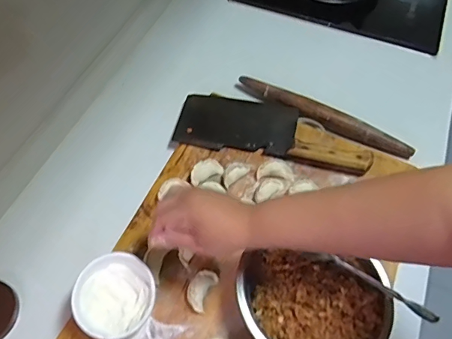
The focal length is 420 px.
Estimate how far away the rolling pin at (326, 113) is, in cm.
71.7
